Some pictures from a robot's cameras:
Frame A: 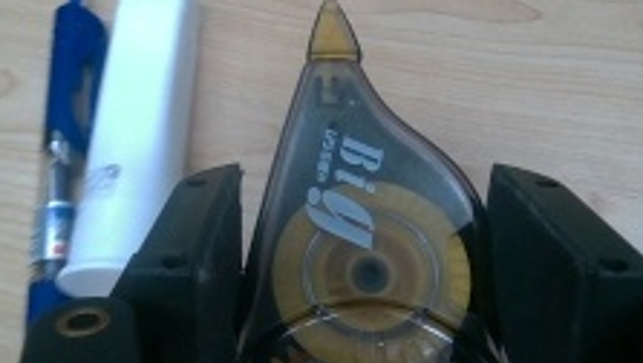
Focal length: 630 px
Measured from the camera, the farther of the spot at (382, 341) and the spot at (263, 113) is the spot at (263, 113).
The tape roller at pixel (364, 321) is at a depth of 0.086 m.
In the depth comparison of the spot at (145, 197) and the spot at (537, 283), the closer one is the spot at (537, 283).
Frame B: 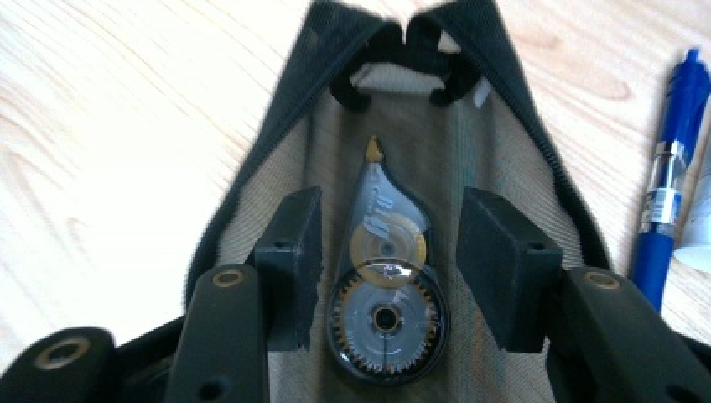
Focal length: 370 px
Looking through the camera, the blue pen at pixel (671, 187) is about 0.154 m away.
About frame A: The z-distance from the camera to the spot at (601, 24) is 0.185 m.
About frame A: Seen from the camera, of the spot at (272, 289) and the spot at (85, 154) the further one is the spot at (85, 154).
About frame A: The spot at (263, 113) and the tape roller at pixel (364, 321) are 0.099 m apart.
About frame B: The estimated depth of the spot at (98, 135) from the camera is 0.180 m.
